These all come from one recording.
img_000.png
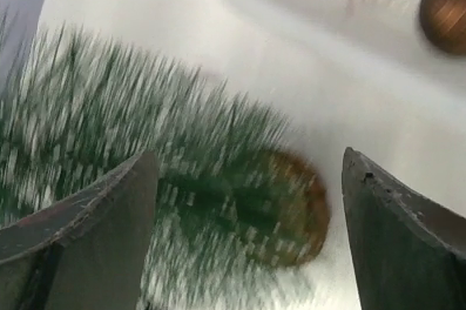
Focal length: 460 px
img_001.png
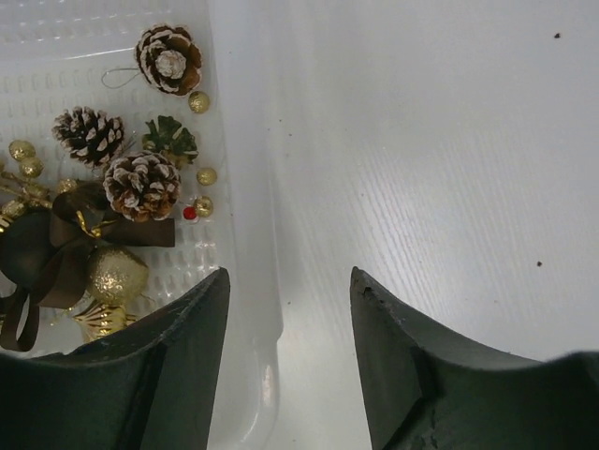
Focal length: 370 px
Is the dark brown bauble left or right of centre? Left.
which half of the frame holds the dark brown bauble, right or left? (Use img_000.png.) Right.
